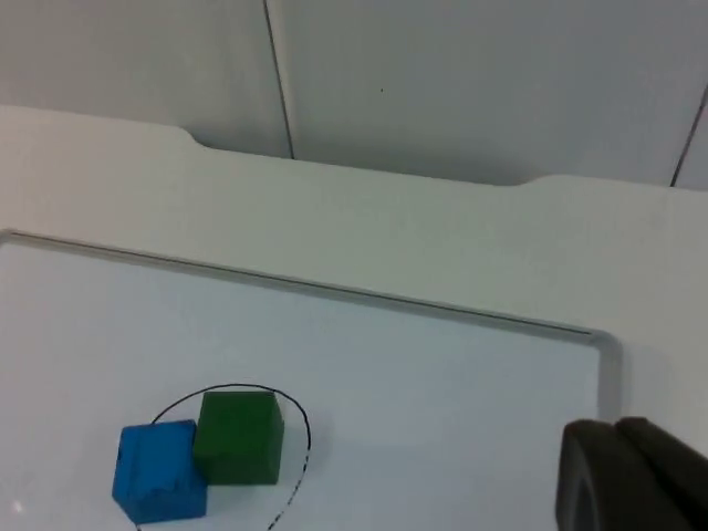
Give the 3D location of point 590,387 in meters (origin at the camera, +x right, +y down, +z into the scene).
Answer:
(0.178, 0.078, 0.509)

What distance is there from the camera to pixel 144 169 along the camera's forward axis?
2.398 feet

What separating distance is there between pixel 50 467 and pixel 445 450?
288mm

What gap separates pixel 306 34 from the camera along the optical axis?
64.3cm

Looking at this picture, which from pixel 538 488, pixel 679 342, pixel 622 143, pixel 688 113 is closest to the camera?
pixel 538 488

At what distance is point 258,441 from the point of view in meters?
0.44

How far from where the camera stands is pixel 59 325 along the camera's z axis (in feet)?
1.93

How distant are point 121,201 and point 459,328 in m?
0.38

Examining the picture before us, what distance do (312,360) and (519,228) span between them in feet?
0.77

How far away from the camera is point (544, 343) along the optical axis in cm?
53.7

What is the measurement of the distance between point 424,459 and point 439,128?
13.85 inches

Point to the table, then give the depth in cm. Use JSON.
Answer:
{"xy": [365, 237], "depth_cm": 63.6}

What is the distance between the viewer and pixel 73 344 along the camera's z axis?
0.57 metres

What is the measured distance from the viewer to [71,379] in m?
0.55

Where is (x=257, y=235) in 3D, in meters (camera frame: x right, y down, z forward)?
(-0.092, -0.048, 0.650)

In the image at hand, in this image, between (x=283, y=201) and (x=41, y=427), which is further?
(x=283, y=201)

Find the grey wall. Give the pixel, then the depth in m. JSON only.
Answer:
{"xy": [465, 77], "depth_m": 0.628}

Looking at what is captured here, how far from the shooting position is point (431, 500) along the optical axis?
0.46 m

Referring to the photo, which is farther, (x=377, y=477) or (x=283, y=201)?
(x=283, y=201)
